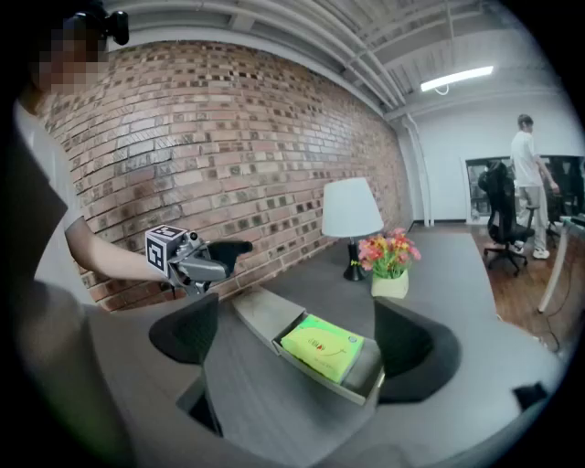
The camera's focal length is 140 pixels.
In camera coordinates, point <187, 141> has a depth of 17.0 inches.
The photo places point <200, 184> at a depth of 18.9 inches.
Between point <343, 142> and point <236, 319>, the one lying at greater depth is point <343, 142>.
